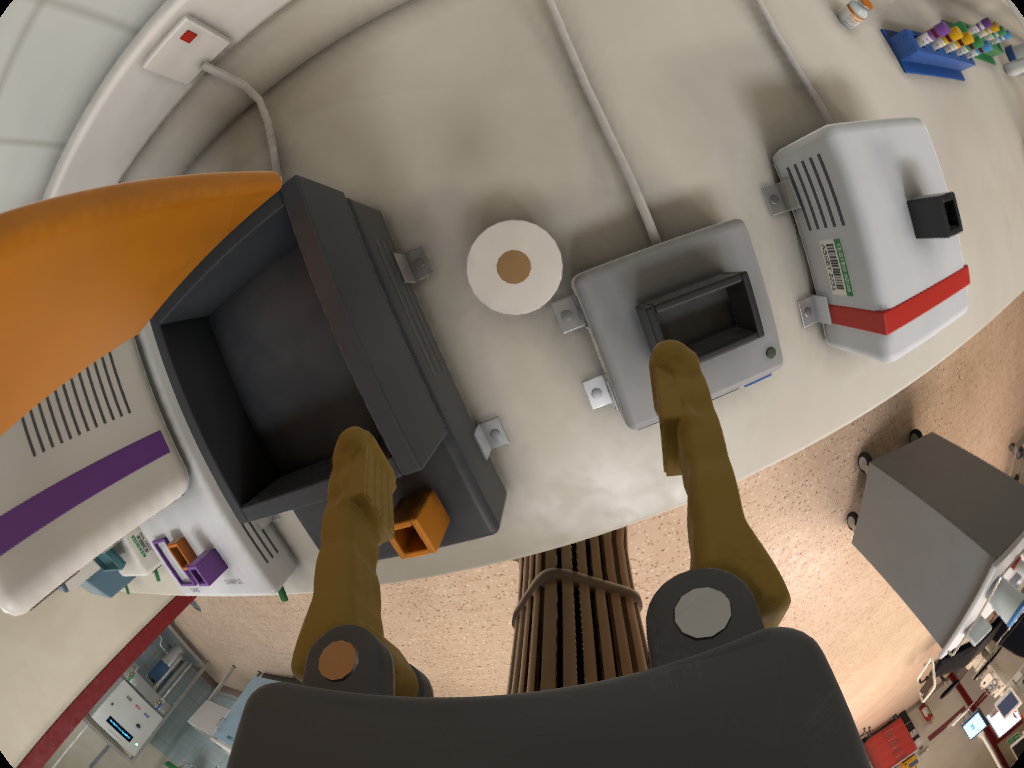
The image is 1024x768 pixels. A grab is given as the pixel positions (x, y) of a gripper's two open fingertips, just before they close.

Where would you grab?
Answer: [[489, 317], [545, 220]]

